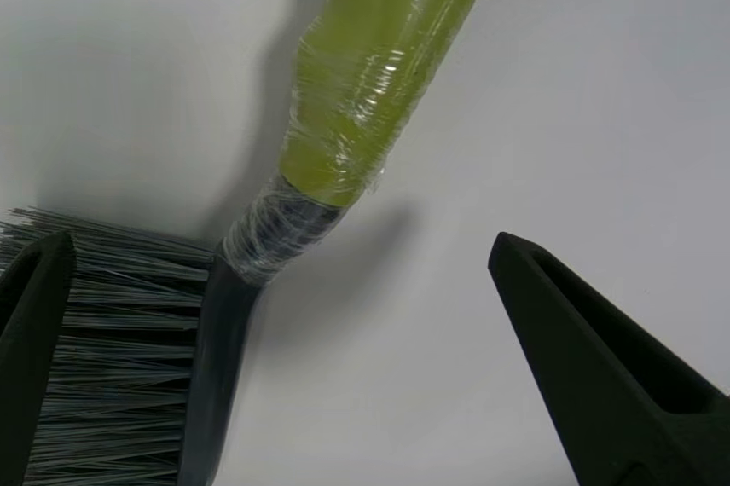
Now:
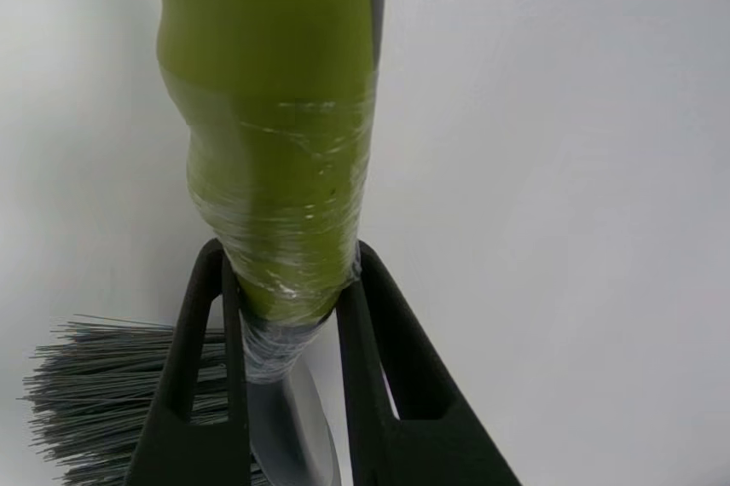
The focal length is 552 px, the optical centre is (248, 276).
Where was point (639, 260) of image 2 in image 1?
[635, 187]
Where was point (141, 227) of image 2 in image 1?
[19, 164]
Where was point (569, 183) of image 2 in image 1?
[560, 92]
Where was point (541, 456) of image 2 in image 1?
[507, 407]
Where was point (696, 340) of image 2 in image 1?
[688, 278]
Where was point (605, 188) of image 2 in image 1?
[605, 97]
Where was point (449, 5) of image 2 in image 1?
out of view
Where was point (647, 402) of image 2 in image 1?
hidden
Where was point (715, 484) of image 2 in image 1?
hidden
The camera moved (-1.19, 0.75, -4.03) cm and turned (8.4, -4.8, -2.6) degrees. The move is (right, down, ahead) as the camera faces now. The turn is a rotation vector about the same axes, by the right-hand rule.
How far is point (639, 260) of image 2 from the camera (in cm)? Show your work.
Match in image 1: (635, 187)
Lens distortion: small
With the camera's turn undone = (635, 187) rotated by (-8.4, 4.8, 2.6) degrees = (706, 285)
Shift in x = 706 - 639 = 67 px
Pixels from centre = 706 - 248 = 458 px
Depth = (focal length × move right - pixels from centre × move ahead) / shift = (552 × (-1.19) - 458 × (-4.03)) / 67 = (-656.88 - (-1845.74)) / 67 = 1188.86 / 67 = 17.7 cm
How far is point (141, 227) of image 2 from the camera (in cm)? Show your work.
Match in image 1: (19, 164)
Lens distortion: small
With the camera's turn undone = (19, 164) rotated by (-8.4, 4.8, 2.6) degrees = (79, 240)
Shift in x = 79 - 141 = -62 px
Pixels from centre = 79 - 248 = -169 px
Depth = (focal length × move right - pixels from centre × move ahead) / shift = (552 × (-1.19) - (-169) × (-4.03)) / (-62) = (-656.88 - 681.07) / (-62) = -1337.95 / (-62) = 21.6 cm
